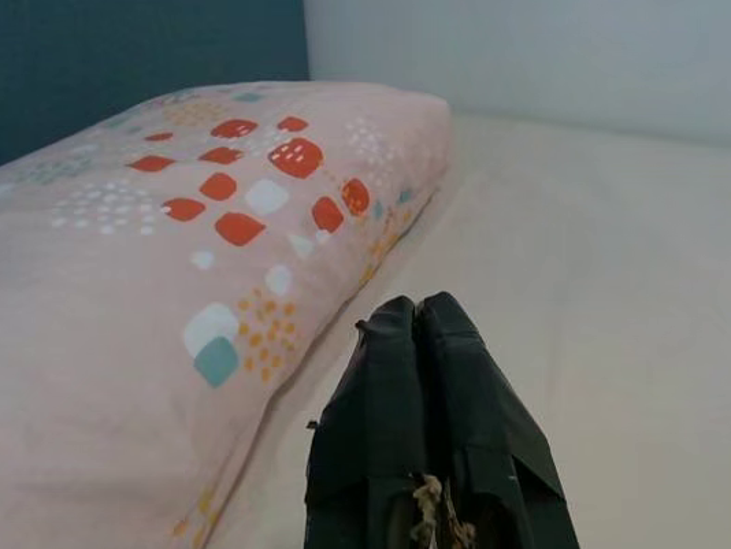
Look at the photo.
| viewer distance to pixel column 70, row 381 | 9.6 in |
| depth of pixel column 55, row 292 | 10.5 in |
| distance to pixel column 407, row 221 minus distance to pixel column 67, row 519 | 12.9 in |
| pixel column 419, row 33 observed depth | 33.2 in |
